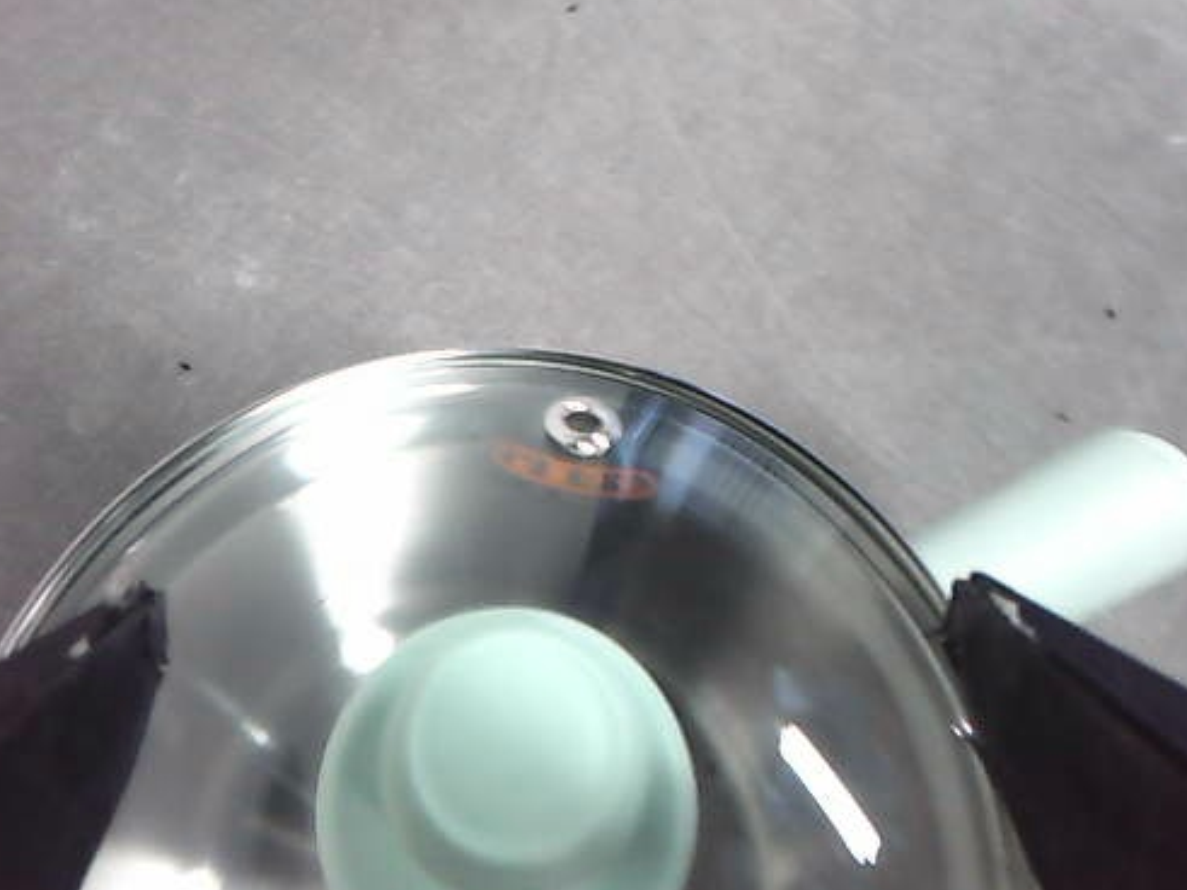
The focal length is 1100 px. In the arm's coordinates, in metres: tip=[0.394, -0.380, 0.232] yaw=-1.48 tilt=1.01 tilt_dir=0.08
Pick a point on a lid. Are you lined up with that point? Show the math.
Lid: at (704, 656)
Going straight down, the gripper lands at: (565, 655)
Gap right in the image ~ 0.027 m
Gap up in the image ~ 0.025 m
Image right, in the arm's axes = (cos(yaw), sin(yaw)) = (cos(-1.48), sin(-1.48)) = (0.091, -0.996)
Image up, in the arm's axes = (-sin(yaw), cos(yaw)) = (0.996, 0.091)
Move = gap right * image right + gap up * image up = 0.027 * (0.091, -0.996) + 0.025 * (0.996, 0.091) = (0.027, -0.025) m
Target = tip + move = (0.394, -0.380) + (0.027, -0.025) = (0.421, -0.405) m
Distance to move = sqrt(0.027**2 + (-0.025)**2) = 0.037 m
Lined up (within 0.02 m)? 0.037 >= 0.02, so no
